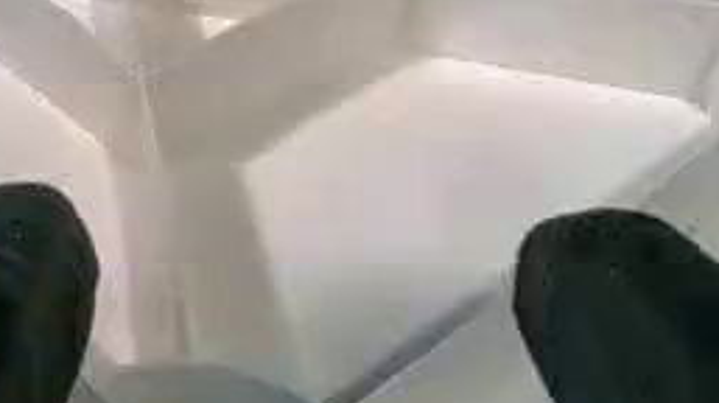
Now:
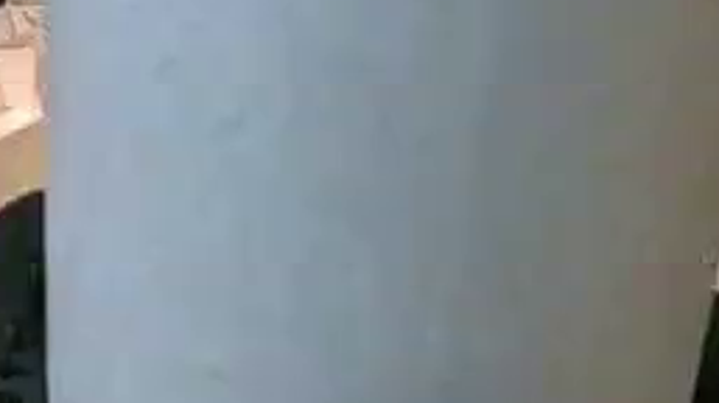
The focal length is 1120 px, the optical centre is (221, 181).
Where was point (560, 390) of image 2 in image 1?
out of view
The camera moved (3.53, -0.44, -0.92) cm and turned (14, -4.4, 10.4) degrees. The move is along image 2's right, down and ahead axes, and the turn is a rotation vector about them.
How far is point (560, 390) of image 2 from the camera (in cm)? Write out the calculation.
Match in image 1: out of view, so can't triangulate
Depth by eye: about 5.7 cm
